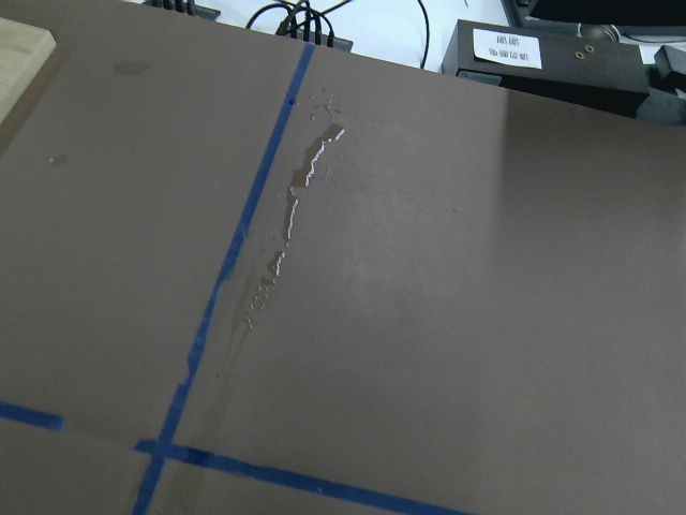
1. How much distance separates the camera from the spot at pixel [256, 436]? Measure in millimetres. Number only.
351
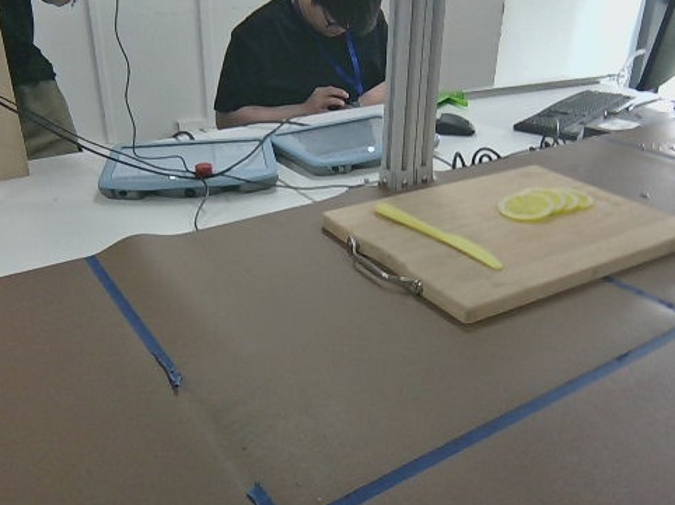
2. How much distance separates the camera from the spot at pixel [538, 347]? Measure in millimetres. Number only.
519
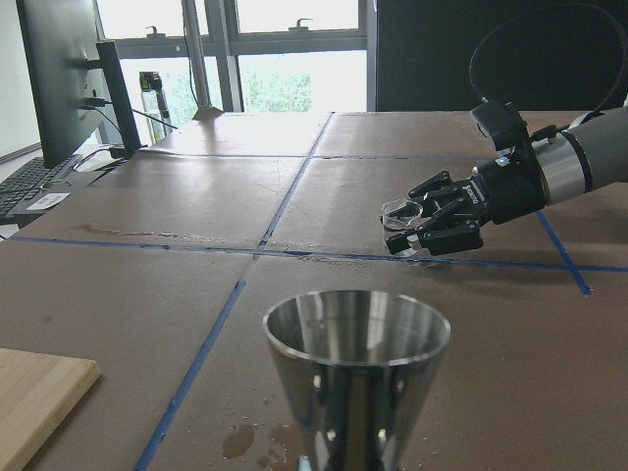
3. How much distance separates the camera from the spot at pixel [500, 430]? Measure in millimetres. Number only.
360
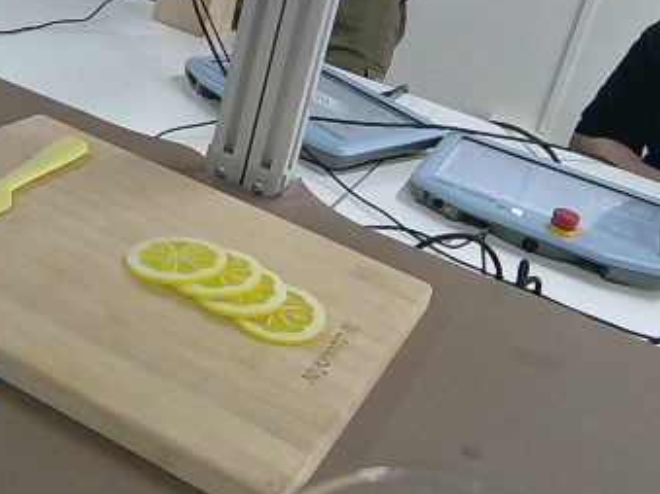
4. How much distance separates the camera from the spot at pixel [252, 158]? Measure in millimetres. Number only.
671
